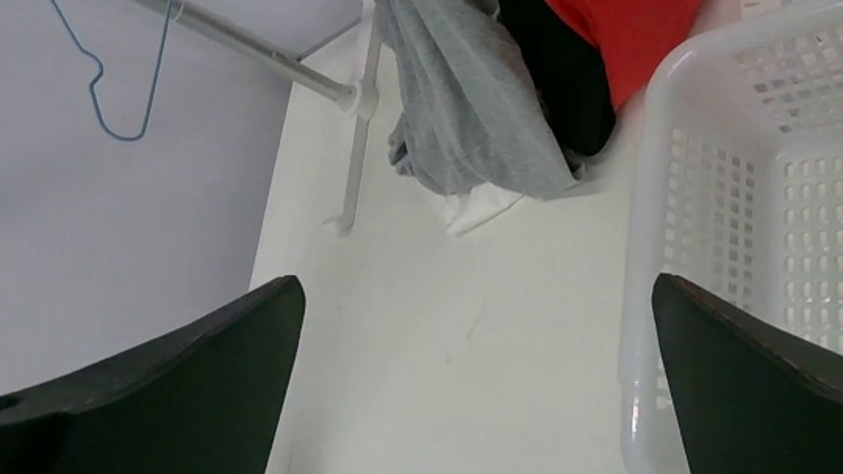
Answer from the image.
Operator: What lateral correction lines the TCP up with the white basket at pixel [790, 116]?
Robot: Right by 19.6 cm.
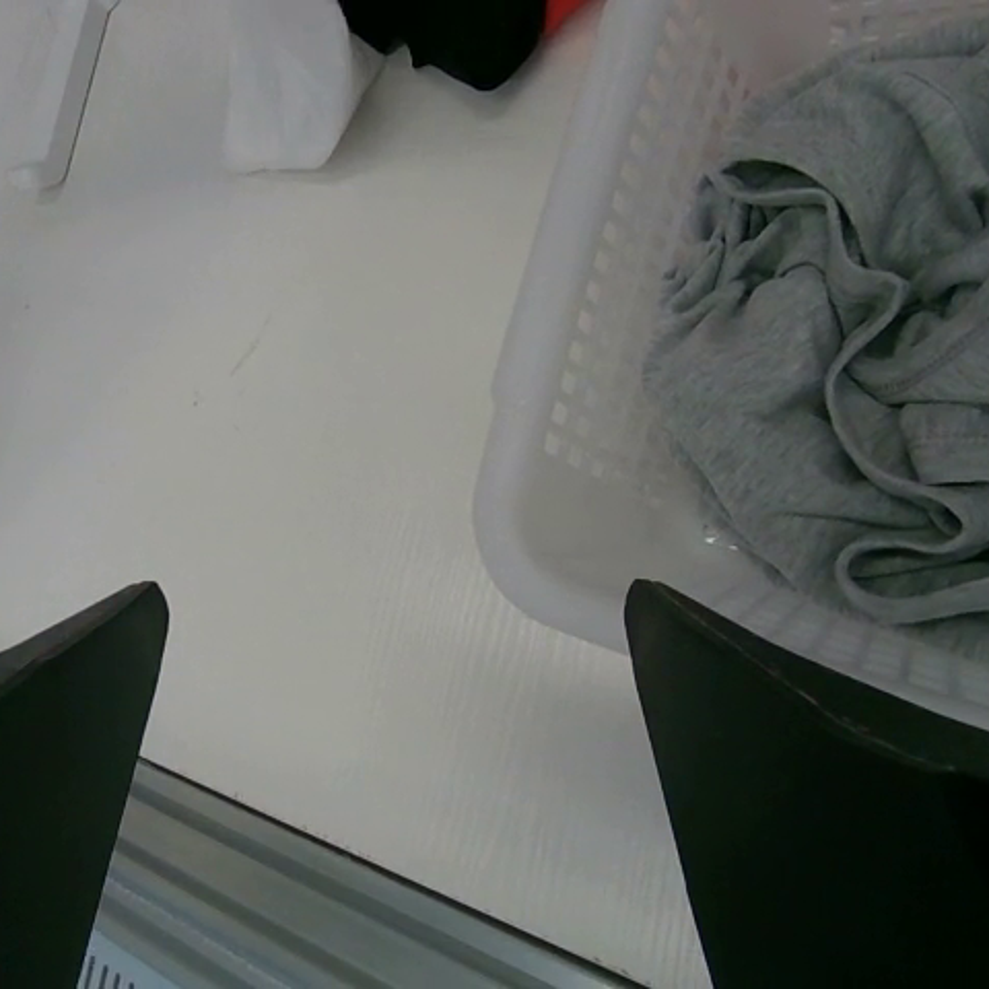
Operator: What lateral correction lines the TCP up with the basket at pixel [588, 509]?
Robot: Right by 6.4 cm.
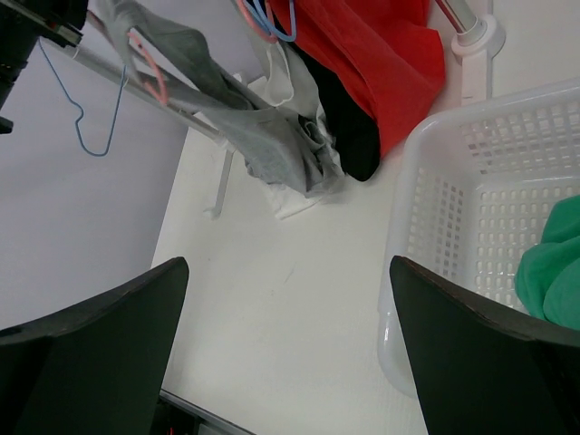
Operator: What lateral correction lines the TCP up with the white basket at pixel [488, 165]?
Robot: Right by 21.3 cm.
